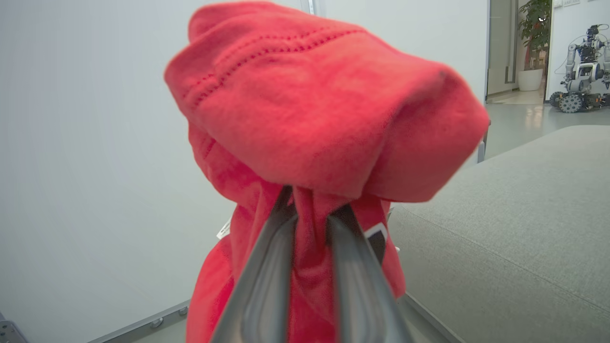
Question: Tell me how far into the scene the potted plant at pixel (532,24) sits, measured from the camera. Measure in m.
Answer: approximately 3.621 meters

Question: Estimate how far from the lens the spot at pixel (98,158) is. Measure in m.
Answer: approximately 0.551 meters

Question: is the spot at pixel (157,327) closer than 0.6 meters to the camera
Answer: no

